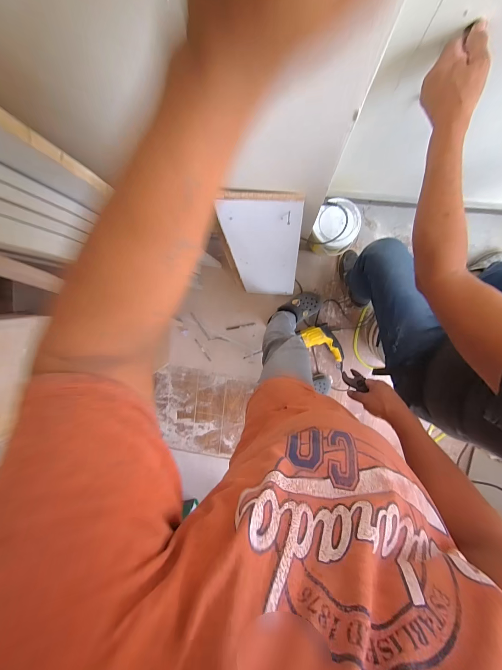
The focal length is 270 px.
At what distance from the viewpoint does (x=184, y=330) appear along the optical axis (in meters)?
1.312

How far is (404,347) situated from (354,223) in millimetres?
486

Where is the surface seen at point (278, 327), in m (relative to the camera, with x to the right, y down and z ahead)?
(0.100, -0.030, 0.957)

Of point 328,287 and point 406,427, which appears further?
point 328,287

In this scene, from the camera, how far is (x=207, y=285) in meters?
1.254

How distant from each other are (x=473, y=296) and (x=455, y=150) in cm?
23.1

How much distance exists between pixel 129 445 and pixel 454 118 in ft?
1.976

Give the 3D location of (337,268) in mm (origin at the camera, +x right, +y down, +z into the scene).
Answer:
(381, -296, 1168)

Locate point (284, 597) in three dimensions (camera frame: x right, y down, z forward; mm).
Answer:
(22, 169, 177)

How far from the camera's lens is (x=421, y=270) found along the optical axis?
1.615ft

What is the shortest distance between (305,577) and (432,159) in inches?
23.16

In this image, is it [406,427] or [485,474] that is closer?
[406,427]

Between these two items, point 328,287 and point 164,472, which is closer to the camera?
point 164,472

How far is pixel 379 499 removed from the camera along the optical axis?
0.892 feet

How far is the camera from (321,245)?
3.274 feet

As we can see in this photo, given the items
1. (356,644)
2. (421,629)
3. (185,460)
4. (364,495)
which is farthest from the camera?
(185,460)

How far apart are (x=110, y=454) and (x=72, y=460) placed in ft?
0.066

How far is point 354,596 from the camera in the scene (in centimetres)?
18.2

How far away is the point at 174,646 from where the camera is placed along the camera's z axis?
0.457ft

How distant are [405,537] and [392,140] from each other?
107.8cm

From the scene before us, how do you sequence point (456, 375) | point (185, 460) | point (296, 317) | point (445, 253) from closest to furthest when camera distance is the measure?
point (445, 253) → point (456, 375) → point (296, 317) → point (185, 460)

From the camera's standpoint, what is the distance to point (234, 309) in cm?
126.0

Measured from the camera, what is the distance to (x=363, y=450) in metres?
0.333
